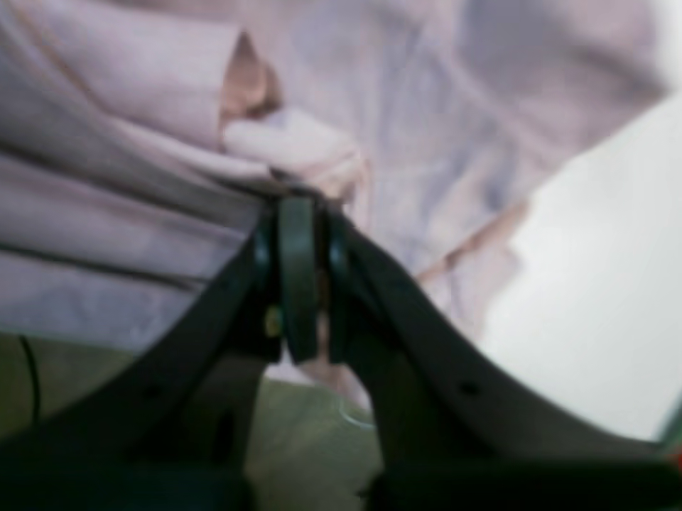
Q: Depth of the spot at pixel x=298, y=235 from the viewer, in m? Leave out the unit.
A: 0.091
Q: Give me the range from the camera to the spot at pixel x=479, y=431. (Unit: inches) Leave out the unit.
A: 2.0
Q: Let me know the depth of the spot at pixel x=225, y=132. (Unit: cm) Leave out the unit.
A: 11.5
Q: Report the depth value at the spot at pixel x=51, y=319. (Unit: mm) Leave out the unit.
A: 124
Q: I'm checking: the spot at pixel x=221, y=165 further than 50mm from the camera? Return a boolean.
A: true
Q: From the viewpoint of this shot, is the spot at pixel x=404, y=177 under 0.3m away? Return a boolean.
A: true
